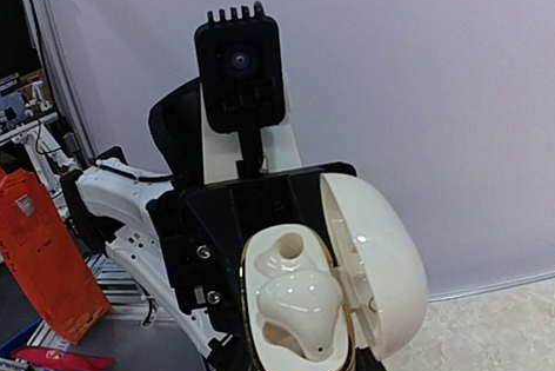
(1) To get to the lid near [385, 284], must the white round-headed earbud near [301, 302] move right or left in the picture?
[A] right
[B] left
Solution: A
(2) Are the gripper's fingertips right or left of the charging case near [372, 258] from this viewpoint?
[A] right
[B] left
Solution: B
